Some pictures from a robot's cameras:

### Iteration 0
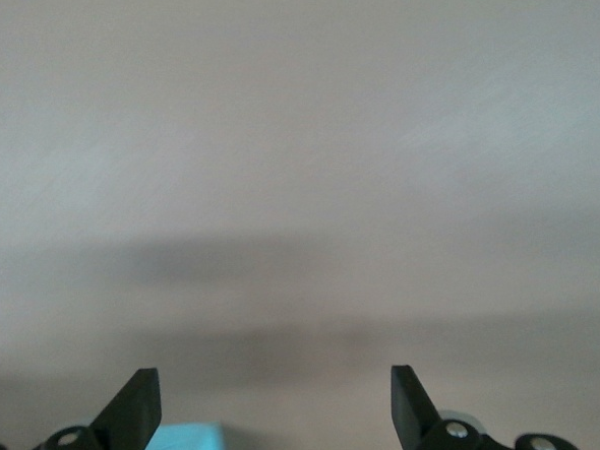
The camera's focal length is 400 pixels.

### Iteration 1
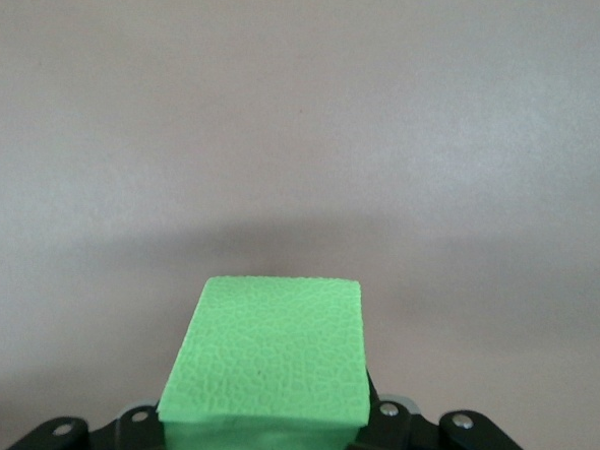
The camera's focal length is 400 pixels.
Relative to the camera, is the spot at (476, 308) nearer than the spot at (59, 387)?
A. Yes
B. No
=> A
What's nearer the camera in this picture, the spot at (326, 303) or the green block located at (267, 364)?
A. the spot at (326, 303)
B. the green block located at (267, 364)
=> B
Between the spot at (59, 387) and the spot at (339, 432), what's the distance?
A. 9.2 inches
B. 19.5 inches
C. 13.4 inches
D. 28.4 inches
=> C
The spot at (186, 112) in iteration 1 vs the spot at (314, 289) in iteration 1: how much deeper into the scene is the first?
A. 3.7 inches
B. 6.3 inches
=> B
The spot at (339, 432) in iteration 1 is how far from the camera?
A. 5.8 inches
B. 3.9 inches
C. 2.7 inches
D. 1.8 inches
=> B
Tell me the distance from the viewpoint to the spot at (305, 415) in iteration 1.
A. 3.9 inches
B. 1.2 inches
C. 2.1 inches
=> A
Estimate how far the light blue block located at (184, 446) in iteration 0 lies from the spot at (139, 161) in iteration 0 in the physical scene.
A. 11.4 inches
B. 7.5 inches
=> B
